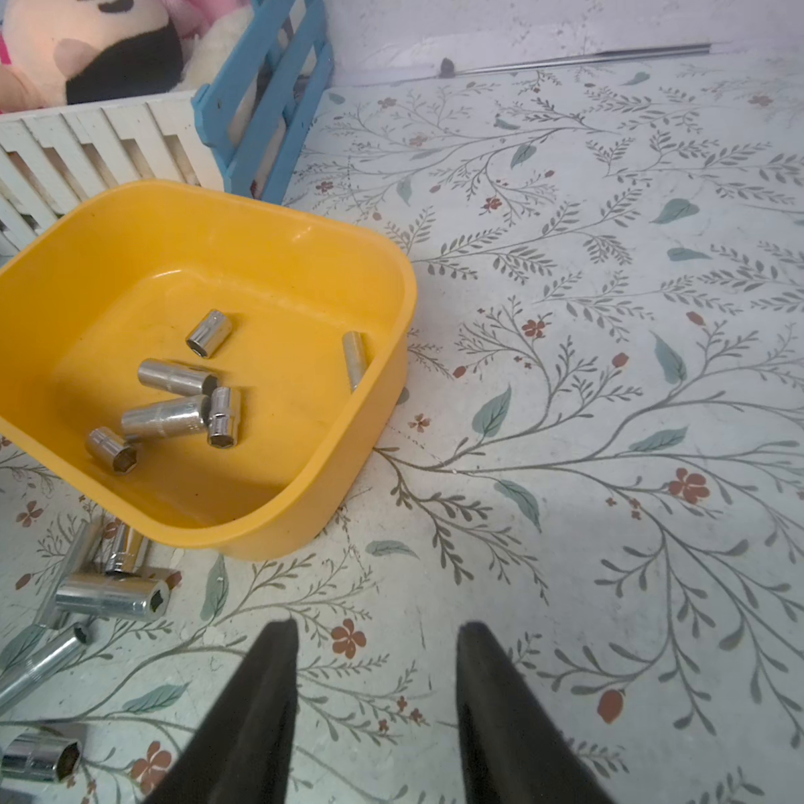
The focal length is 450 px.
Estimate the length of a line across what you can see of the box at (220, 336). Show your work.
Actual size ≈ 16.7 cm
Endpoints: (73, 486), (335, 220)
Apparent size = √((335 − 73)² + (486 − 220)²) = 373 px
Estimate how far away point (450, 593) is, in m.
0.196
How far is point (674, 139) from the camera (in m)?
0.334
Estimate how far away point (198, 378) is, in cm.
26.1
